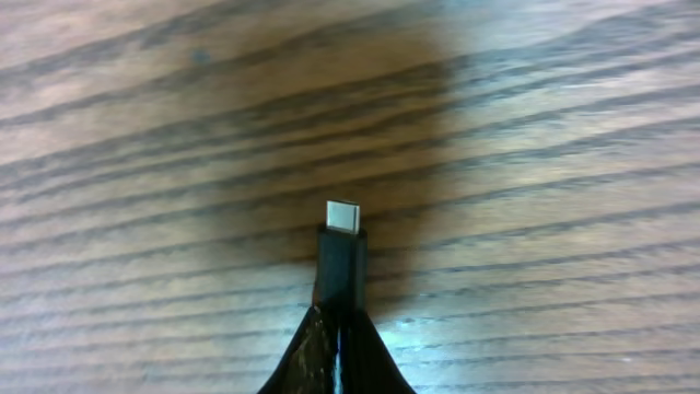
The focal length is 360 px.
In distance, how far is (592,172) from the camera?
0.08 metres

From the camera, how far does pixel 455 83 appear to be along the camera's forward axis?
0.08 meters

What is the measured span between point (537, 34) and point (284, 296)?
86mm

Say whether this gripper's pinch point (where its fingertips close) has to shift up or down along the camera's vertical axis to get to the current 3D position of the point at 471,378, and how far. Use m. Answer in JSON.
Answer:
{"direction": "down", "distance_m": 0.017}

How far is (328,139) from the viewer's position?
0.08m

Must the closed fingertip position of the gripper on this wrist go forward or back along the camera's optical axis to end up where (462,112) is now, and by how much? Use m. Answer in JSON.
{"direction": "back", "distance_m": 0.017}

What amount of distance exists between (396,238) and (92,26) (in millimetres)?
85

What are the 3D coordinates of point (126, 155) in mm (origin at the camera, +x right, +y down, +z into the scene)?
(-55, -10, 87)

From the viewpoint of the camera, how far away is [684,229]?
0.271 feet

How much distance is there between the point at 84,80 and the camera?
82mm

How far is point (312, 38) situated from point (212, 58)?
0.02 m

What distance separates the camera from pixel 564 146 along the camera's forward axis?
79 millimetres

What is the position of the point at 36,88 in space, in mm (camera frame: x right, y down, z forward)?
(-74, -26, 83)

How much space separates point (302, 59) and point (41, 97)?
0.06 m

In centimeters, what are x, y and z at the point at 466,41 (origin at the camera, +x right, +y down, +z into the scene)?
(2.5, -3.2, 7.4)

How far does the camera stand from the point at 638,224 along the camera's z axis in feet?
0.27

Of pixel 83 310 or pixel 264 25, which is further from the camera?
pixel 83 310

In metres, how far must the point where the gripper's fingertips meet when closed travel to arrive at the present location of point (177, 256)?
0.05

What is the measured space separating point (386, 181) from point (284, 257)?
0.109 feet

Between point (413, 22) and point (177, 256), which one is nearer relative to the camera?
point (413, 22)

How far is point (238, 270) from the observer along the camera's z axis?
3.75 inches

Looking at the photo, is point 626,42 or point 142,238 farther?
point 142,238

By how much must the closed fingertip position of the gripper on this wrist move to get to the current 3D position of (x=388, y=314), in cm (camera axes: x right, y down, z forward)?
(1.2, -0.3, 0.1)

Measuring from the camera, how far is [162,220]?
0.09 metres
